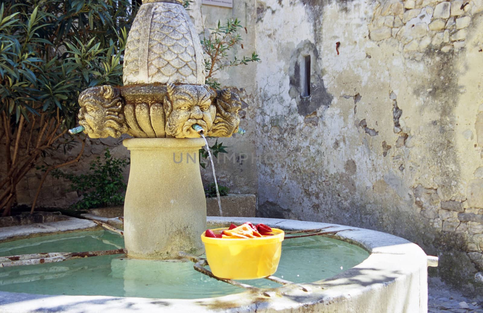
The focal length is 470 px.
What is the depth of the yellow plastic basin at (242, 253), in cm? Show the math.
Edges: (201, 241), (284, 235)
Physical size ~ 34.2 cm
Size in pixels = sqrt((284 - 201)**2 + (241 - 235)**2) = 83 px
Distance from the camera = focal length * physical size / size in pixels = 470 * 34.2 / 83 = 193.7 cm
